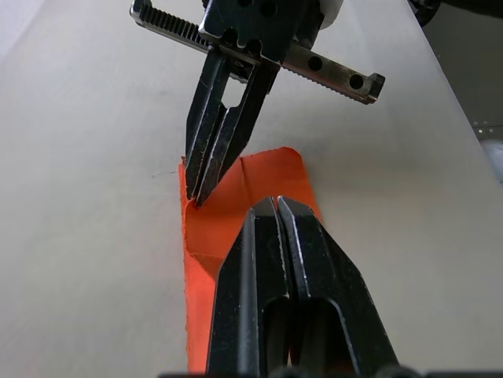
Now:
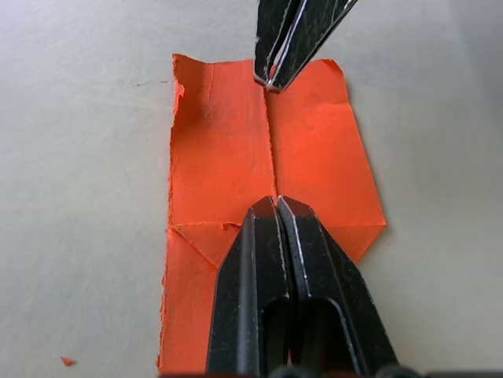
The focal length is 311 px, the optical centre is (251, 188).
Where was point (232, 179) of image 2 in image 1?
hidden
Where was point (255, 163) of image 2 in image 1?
hidden
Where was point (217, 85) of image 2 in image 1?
hidden
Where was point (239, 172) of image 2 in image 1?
hidden
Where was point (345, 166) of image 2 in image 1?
hidden
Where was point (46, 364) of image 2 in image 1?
out of view
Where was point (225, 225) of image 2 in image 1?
hidden
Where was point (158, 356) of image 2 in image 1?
out of view
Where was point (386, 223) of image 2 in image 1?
hidden
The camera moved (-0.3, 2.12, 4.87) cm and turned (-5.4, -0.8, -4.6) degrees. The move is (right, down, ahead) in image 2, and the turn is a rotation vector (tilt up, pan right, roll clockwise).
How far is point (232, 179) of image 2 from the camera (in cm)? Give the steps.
Same point in image 1: hidden, so can't triangulate
Estimated depth ≈ 10.8 cm
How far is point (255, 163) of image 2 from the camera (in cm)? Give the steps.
Same point in image 1: hidden, so can't triangulate
Estimated depth ≈ 11.2 cm
